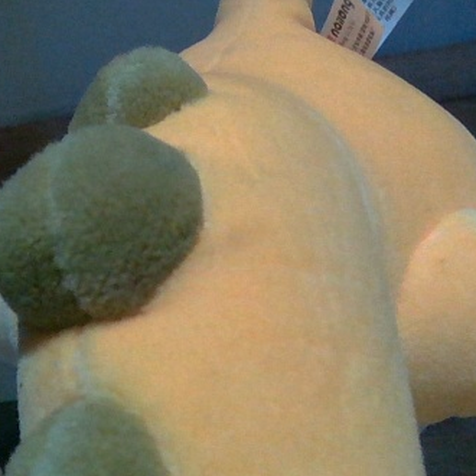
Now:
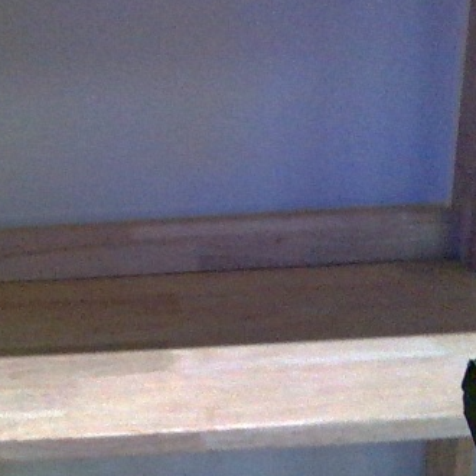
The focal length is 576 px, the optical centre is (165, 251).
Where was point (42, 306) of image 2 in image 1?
hidden
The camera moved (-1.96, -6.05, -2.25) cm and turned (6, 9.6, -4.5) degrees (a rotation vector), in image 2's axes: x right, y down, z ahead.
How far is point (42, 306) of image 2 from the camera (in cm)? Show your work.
Match in image 1: hidden, so can't triangulate
Estimated depth ~ 56.2 cm
